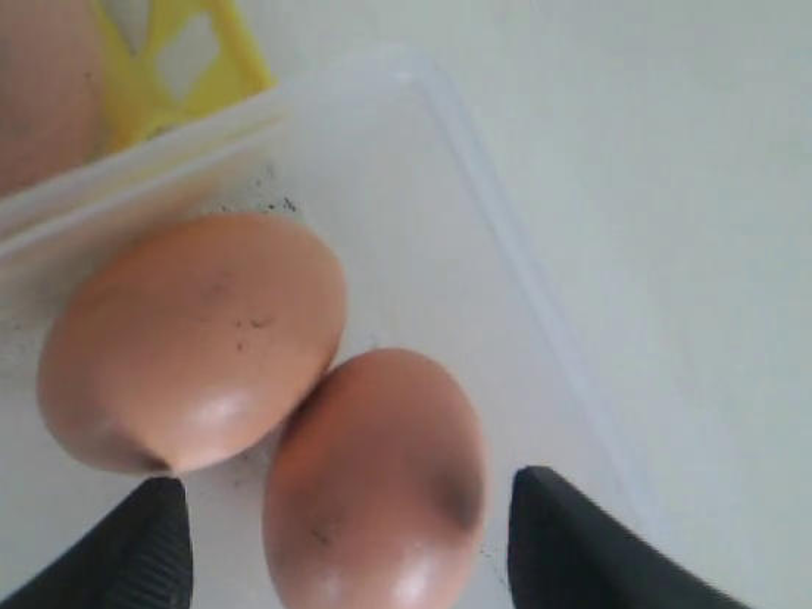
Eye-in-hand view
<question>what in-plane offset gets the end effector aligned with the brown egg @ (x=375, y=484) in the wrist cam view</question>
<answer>0.5 cm right, 0.6 cm up.</answer>
